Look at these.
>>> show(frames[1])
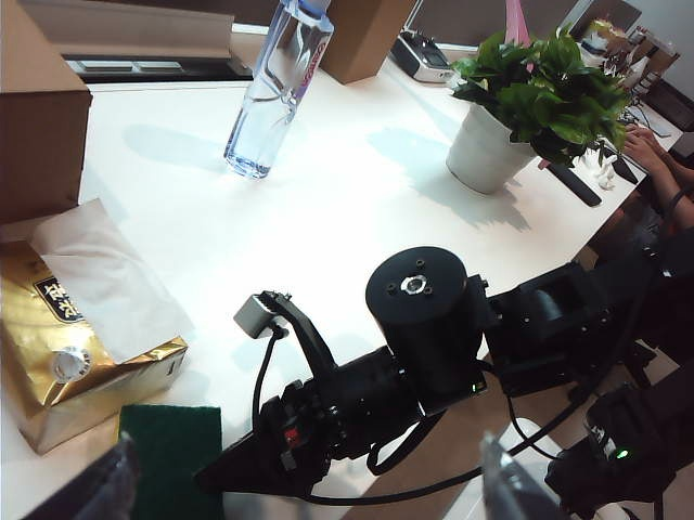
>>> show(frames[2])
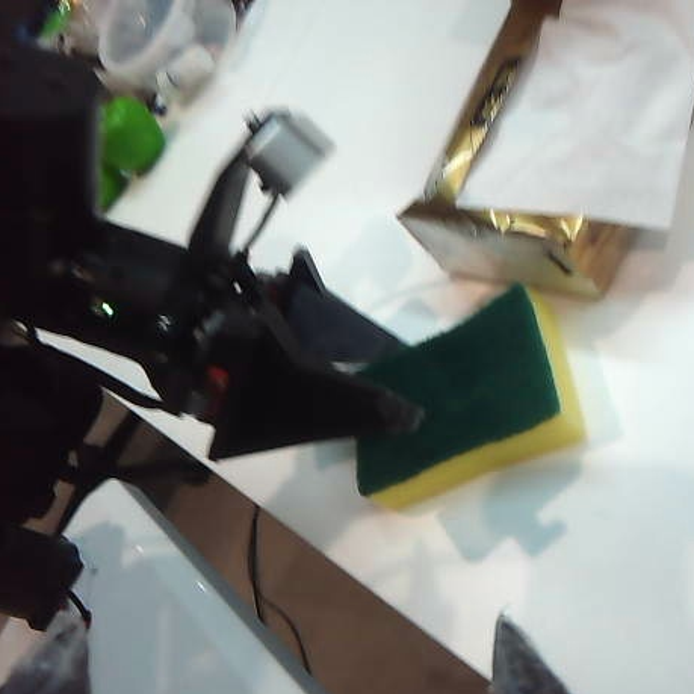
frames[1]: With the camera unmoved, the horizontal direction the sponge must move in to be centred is right.
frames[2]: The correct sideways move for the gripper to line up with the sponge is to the right.
